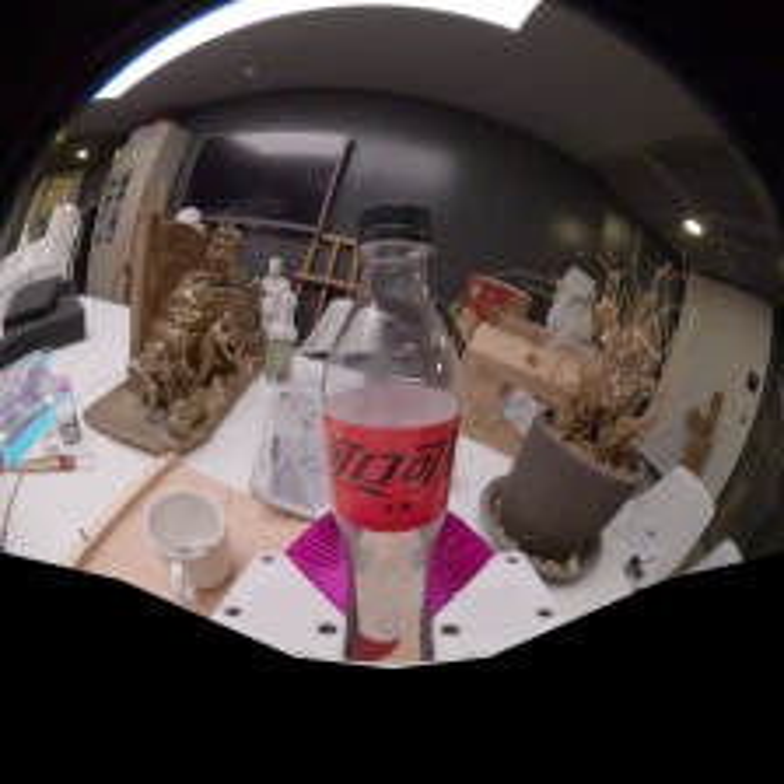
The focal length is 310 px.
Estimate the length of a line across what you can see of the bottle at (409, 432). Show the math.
Physical size ≈ 4.2 cm
Edges: (327, 432), (456, 432)
Apparent size = 456 - 327 = 129 px
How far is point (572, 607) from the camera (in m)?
0.31
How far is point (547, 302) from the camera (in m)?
2.20
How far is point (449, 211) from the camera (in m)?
2.00
